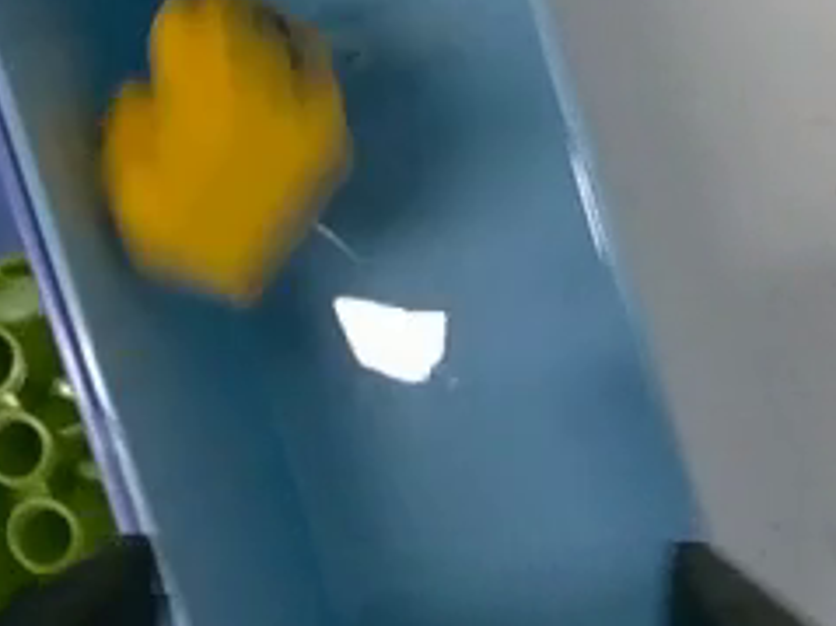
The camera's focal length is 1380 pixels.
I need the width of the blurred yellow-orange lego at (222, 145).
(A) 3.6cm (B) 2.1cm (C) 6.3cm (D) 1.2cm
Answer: (A) 3.6cm
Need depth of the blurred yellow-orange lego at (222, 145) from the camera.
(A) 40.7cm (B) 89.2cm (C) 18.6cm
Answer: (C) 18.6cm
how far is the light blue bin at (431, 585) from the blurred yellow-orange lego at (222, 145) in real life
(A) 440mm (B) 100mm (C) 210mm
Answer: (B) 100mm
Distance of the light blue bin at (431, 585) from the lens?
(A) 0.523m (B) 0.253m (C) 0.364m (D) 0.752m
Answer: (B) 0.253m
